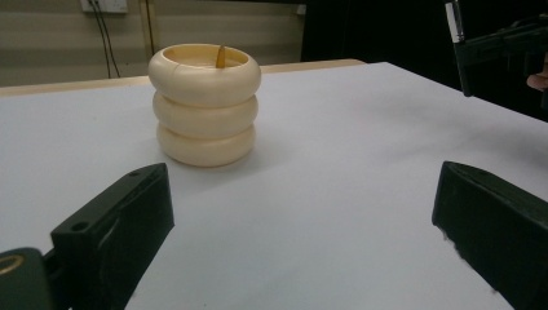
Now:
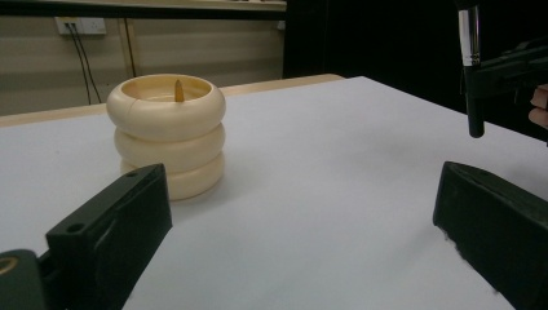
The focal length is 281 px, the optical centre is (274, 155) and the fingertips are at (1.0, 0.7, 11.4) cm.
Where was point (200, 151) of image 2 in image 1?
[235, 120]
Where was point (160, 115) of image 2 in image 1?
[201, 80]
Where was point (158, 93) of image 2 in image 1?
[194, 63]
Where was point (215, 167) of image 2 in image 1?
[246, 138]
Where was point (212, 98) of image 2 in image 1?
[250, 68]
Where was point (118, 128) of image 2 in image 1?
[158, 92]
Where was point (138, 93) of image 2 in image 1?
[176, 61]
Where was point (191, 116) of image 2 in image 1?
[230, 84]
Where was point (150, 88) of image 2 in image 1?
[186, 57]
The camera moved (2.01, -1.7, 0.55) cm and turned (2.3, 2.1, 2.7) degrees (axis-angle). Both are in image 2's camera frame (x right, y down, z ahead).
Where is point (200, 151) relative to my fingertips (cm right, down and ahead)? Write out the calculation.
Match in image 1: (235, 120)
Lens distortion: small
Without the rotation = (235, 120) rotated by (-2.3, -2.1, -2.7) degrees = (223, 133)
Disparity in x = 223 − 200 = 23 px
Pixels from centre = 223 − 274 = -51 px
Depth = (focal length × move right − pixels from centre × move ahead) ÷ disparity = (281 × 2.01 − (-51) × 0.55) ÷ 23 = (564.81 − (-28.05)) ÷ 23 = 592.86 ÷ 23 = 25.8 cm
Right of the camera = (x − centre x) × depth ÷ focal length = (200 − 274) × 25.8 ÷ 281 = -6.8 cm
Down from the camera = (y − centre y) × depth ÷ focal length = (151 − 155) × 25.8 ÷ 281 = -0.4 cm
From the fingertips = (right, down, depth) − fingertips = (-6.8, -0.4, 25.8) − (1.0, 0.7, 11.4) = (-7.8, -1.1, 14.4) cm
If I closed now, would that point be between the fingertips? no
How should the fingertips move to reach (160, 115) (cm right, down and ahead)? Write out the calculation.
Match in image 1: (201, 80)
Lens distortion: small
Without the rotation = (201, 80) rotated by (-2.3, -2.1, -2.7) degrees = (187, 95)
Disparity in x = 187 − 160 = 27 px
Pixels from centre = 187 − 274 = -87 px
Depth = (focal length × move right − pixels from centre × move ahead) ÷ disparity = (281 × 2.01 − (-87) × 0.55) ÷ 27 = (564.81 − (-47.85)) ÷ 27 = 612.66 ÷ 27 = 22.7 cm
Right of the camera = (x − centre x) × depth ÷ focal length = (160 − 274) × 22.7 ÷ 281 = -9.2 cm
Down from the camera = (y − centre y) × depth ÷ focal length = (115 − 155) × 22.7 ÷ 281 = -3.2 cm
From the fingertips = (right, down, depth) − fingertips = (-9.2, -3.2, 22.7) − (1.0, 0.7, 11.4) = (-10.2, -3.9, 11.3) cm
If I closed now, would that point be between the fingertips? no
